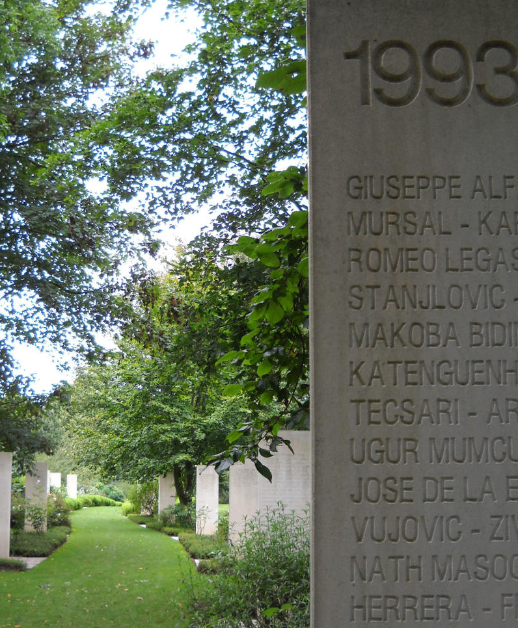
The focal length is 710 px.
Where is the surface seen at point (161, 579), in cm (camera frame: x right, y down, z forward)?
(-199, 544, 1459)

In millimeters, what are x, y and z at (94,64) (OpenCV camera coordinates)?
(-4181, -6341, 18014)

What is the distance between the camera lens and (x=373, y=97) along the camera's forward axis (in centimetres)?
245

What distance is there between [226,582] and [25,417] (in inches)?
569

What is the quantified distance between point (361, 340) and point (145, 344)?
13.7 meters

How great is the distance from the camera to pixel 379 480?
7.49 ft

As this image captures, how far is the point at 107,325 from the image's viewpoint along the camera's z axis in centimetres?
1804

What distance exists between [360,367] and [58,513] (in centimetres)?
2600

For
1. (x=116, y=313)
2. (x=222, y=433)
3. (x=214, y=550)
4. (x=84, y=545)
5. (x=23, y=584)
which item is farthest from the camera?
(x=222, y=433)

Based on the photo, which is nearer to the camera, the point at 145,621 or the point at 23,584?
the point at 145,621

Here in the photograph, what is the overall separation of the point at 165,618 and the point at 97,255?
8.18 meters

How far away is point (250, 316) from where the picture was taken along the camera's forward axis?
3.90 meters

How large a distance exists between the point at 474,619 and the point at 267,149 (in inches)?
353

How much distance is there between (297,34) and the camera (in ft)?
10.6

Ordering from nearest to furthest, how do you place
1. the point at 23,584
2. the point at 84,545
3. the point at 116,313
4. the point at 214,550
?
1. the point at 214,550
2. the point at 23,584
3. the point at 116,313
4. the point at 84,545

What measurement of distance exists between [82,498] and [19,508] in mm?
22571

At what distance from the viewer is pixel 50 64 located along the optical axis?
17.6 metres

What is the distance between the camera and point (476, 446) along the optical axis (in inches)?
91.1

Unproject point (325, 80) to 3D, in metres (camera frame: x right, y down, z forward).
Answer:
(0.23, -0.81, 2.45)

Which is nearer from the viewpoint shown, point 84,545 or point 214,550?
point 214,550

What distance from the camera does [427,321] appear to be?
236 centimetres

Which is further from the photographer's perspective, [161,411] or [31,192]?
[161,411]

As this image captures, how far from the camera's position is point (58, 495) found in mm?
29683
